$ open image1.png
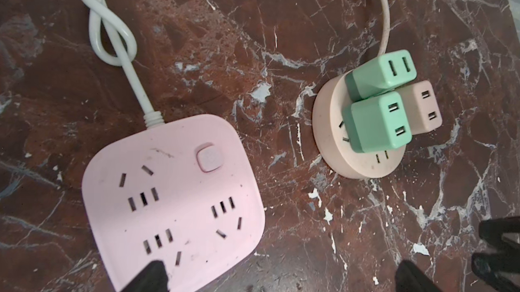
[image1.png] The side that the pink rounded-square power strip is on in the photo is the left.
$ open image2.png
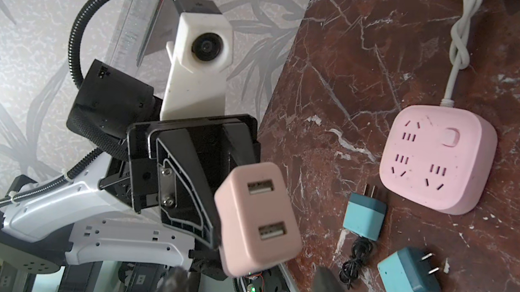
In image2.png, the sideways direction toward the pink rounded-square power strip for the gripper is right.
